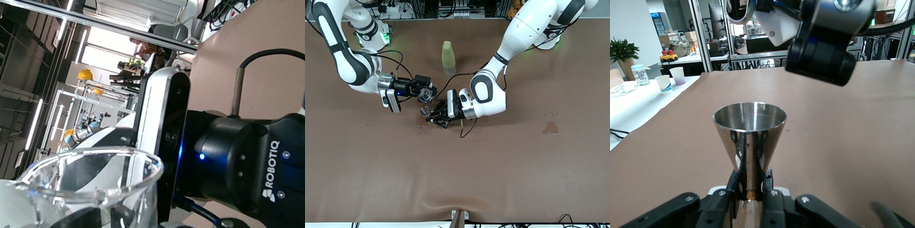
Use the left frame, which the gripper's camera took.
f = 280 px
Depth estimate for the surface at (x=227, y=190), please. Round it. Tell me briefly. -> About 22cm.
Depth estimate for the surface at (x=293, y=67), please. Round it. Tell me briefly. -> About 60cm.
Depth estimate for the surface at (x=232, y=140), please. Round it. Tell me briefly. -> About 22cm.
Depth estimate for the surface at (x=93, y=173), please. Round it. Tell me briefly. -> About 14cm.
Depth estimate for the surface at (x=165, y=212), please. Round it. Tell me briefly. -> About 22cm.
